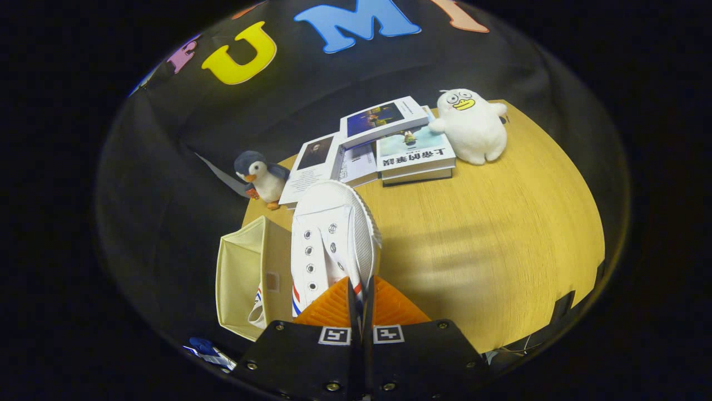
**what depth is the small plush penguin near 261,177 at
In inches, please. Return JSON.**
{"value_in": 19.5}

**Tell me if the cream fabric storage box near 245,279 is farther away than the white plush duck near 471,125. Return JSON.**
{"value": true}

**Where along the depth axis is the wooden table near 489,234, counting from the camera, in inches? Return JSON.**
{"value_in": 11.2}

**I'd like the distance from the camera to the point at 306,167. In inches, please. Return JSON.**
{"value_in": 20.3}

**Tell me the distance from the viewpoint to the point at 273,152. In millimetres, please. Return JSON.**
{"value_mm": 811}

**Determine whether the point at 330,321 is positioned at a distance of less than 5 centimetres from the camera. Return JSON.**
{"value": false}

